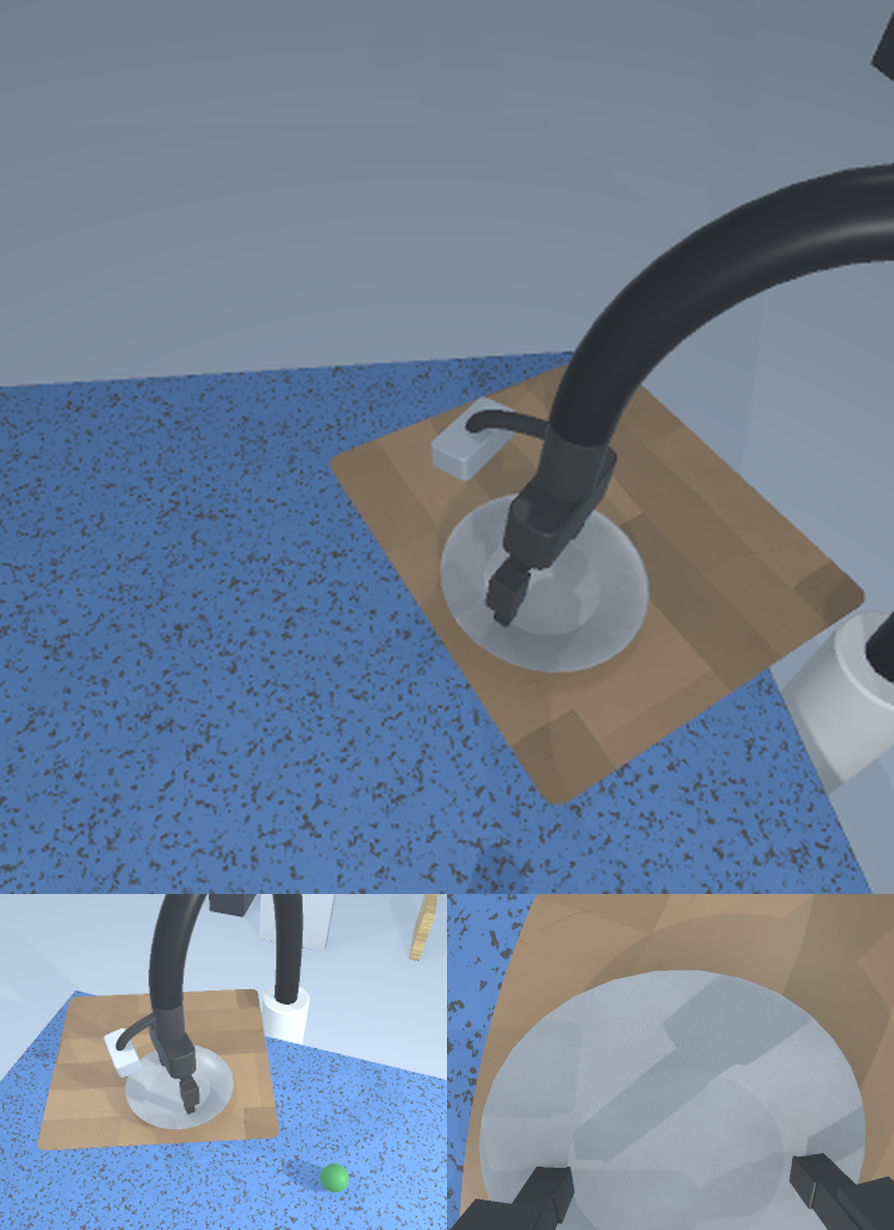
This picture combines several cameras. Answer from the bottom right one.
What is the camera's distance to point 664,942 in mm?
122

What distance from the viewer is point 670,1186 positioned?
0.449 ft

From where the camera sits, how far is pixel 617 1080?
0.125 meters

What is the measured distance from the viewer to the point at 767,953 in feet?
0.409

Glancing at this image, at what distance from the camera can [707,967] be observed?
124 millimetres

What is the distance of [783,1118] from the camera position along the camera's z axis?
132mm

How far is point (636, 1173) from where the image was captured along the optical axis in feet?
0.442

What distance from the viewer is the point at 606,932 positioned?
11.9 centimetres

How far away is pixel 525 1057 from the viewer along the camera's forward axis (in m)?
0.111
